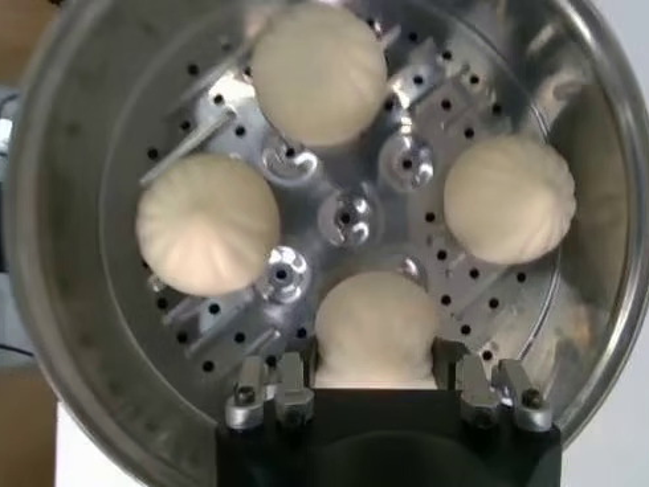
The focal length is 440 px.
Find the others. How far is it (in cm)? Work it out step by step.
Pixel: (318, 73)
Opposite edges: (250, 74), (387, 74)
Size in the image = 387 - 250 = 137 px
Actual size ≈ 7.4 cm
Distance from the camera = focal length · actual size / size in the image = 440 · 7.4 / 137 = 23.8 cm
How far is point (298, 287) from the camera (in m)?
0.263
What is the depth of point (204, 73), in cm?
25.4
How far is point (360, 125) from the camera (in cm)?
24.7
